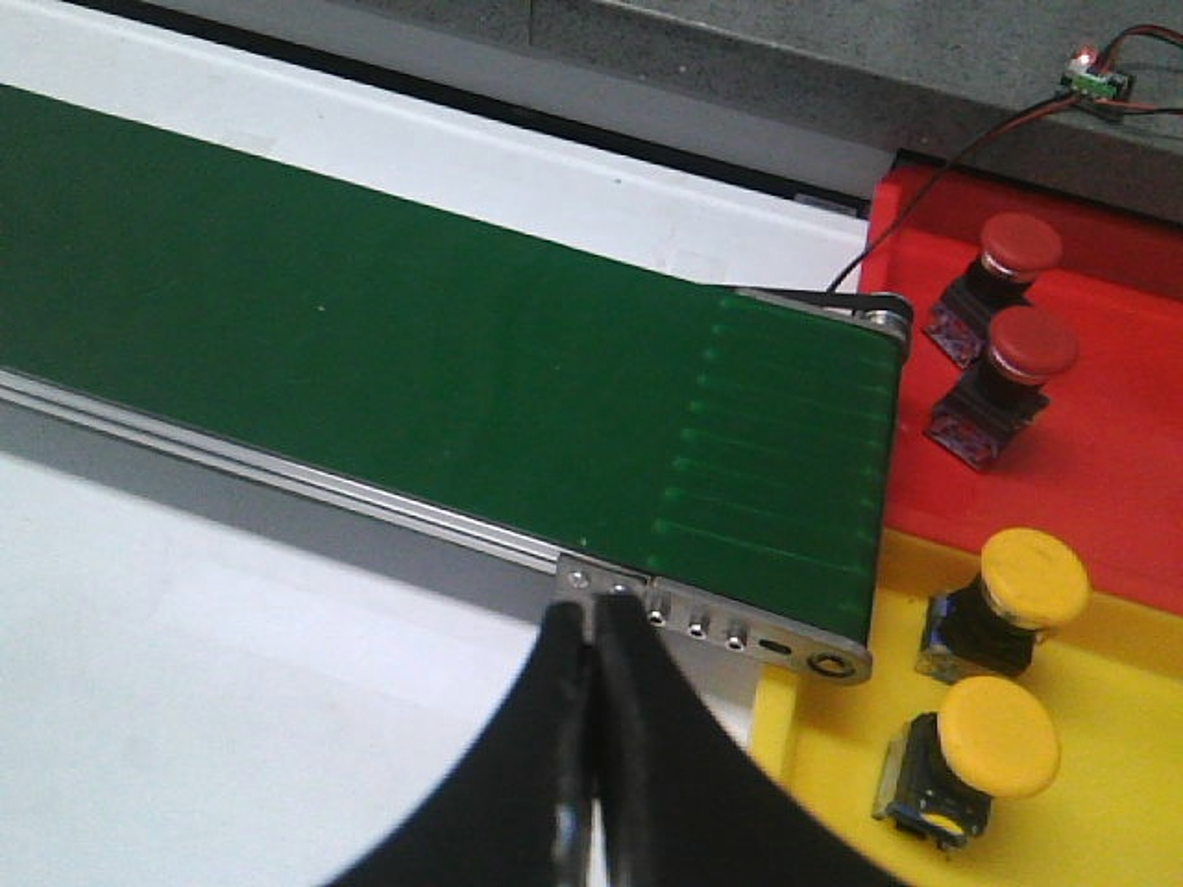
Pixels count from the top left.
Q: Suppose a robot must pull the red button located at (1032, 342), not push it, so it ends up further off-centre in the image. Which side of the red button located at (1032, 342) should the gripper hold, right or left?
A: right
Q: If this photo were cut into a left photo and a right photo, which one, left or right, would the yellow cap located at (1000, 743) mostly be missing from?
A: left
Q: Would the centre of the photo get closer to the red tray located at (1091, 475) if the red tray located at (1091, 475) were nudged slightly rightward?
A: no
